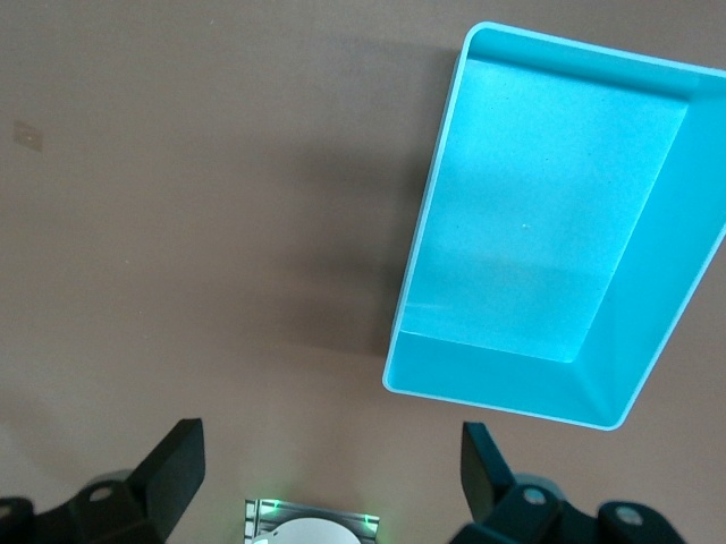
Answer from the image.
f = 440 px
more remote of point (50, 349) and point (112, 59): point (50, 349)
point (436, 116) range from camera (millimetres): 423
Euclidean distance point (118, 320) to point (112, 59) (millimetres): 291
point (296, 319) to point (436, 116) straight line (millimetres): 271
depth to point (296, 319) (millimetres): 518
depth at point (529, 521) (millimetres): 96
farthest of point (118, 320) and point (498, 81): point (118, 320)
